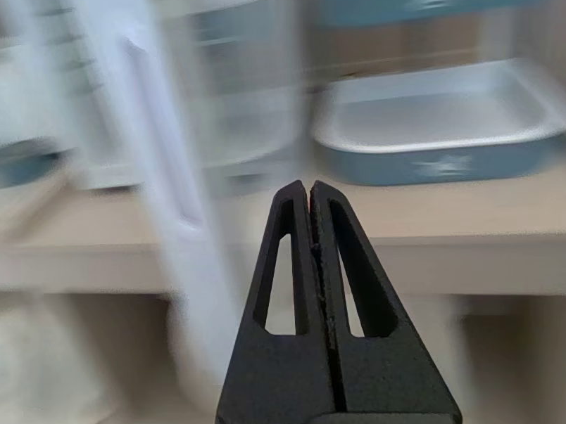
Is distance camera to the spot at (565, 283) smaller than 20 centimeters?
nope
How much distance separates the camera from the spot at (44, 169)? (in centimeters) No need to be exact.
89
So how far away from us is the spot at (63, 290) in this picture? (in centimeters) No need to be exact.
74
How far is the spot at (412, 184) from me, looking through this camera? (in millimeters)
644
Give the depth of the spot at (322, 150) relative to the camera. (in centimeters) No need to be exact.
70
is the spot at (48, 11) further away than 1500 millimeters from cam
nope
